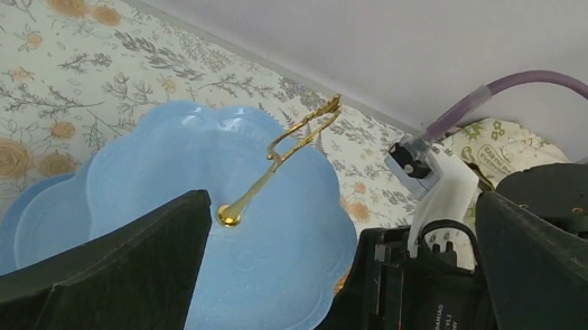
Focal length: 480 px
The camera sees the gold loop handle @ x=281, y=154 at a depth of 0.320m.
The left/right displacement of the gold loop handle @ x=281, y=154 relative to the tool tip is 0.044m left.
